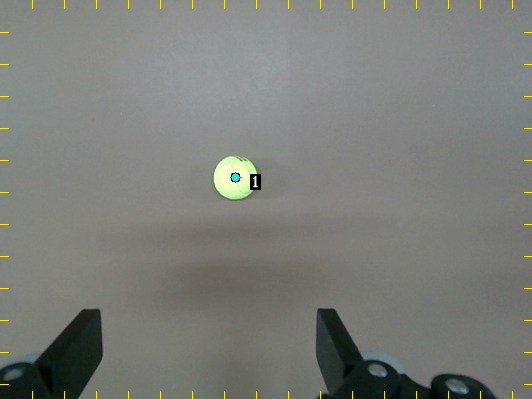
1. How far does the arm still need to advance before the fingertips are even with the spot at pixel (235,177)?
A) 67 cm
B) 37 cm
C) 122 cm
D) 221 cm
B) 37 cm
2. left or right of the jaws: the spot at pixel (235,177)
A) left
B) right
B) right
